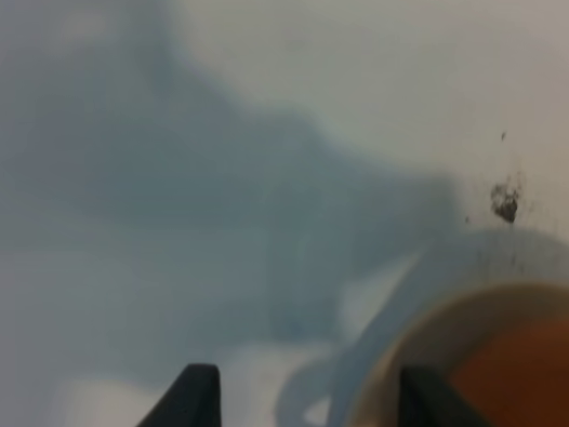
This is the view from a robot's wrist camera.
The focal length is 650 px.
(1) More than 13 centimetres between the camera and point (462, 115)? Write 1 for yes and 0 for no.
Solution: 1
(2) Could you estimate how far point (326, 225) is from the camera? Use cm. Leave out the unit.
Solution: 18.6
(3) What's the 3D distance point (241, 250) to point (182, 190)? Use cm. Leave out the unit.
Solution: 2.3
(4) Range to point (82, 211)? Use cm. Leave out the unit.
Solution: 17.3
(5) Report the depth value at point (472, 309). Use cm. Leave out the unit.
Solution: 19.2
(6) Straight-line distance, point (326, 225) to point (82, 211)? Use cm. Leave out the unit.
Solution: 6.6
